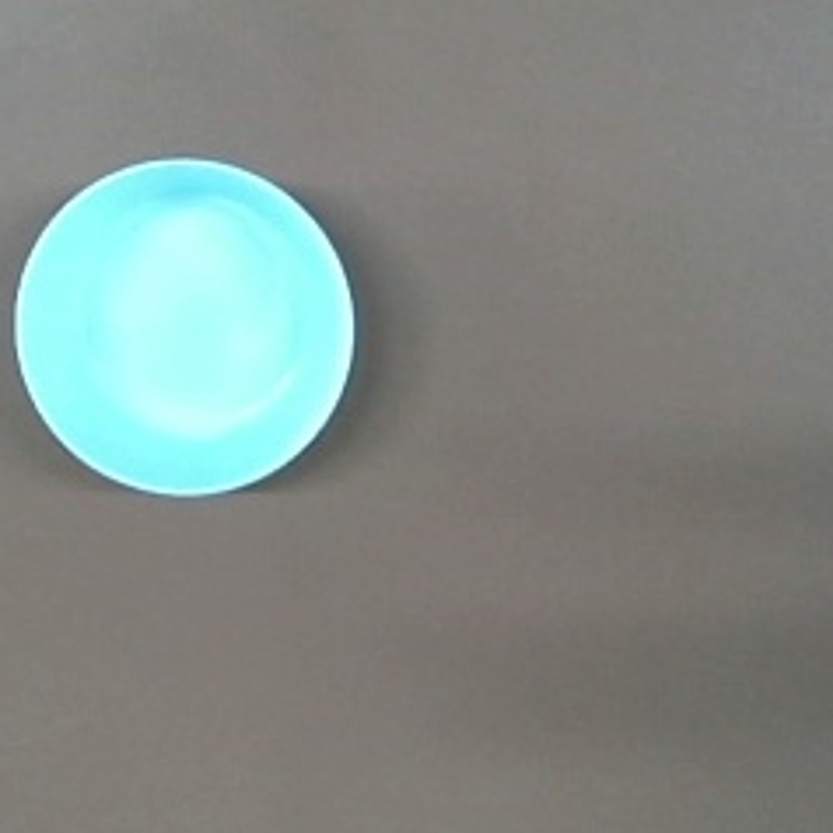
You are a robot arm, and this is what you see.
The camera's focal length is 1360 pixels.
1. Judging by the image, how wide do you think the blue bowl is? Tell me briefly.
It measures about 12.3 cm.
